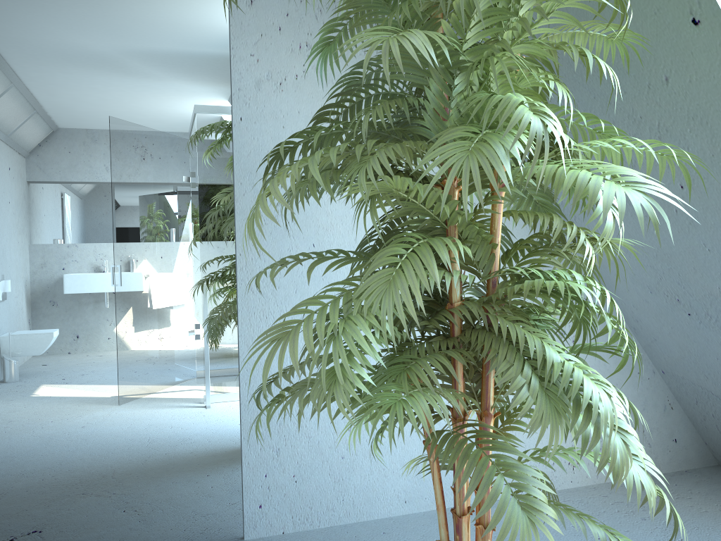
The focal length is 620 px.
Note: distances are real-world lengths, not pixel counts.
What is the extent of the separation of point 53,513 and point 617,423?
1.90 m

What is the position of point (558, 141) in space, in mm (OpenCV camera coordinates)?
(286, -186, 901)

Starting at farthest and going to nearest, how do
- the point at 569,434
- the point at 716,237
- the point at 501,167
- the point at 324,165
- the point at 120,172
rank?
1. the point at 569,434
2. the point at 120,172
3. the point at 716,237
4. the point at 324,165
5. the point at 501,167

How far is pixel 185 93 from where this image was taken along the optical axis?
2.22 metres

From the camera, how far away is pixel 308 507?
237 centimetres

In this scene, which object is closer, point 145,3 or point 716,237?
point 716,237

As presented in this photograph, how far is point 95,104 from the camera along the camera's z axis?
2.13m

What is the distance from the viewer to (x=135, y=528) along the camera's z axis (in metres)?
2.20

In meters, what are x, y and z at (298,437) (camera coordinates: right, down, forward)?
(-0.23, 0.63, 2.35)

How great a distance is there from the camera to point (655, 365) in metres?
2.84

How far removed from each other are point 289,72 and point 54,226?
0.99m

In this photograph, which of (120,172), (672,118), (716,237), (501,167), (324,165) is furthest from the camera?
(120,172)

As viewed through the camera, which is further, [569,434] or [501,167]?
[569,434]

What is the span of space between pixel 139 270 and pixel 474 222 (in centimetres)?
128

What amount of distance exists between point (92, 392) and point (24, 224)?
607mm

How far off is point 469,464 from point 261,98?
1597 mm

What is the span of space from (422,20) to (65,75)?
140 cm

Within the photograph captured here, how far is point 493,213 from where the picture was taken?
130 centimetres

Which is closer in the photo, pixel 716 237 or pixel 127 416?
pixel 716 237

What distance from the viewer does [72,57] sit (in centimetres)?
211

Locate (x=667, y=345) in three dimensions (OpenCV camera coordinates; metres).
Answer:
(1.30, 0.32, 2.65)

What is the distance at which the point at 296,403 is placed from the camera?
2.34 metres

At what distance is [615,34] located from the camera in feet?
4.61
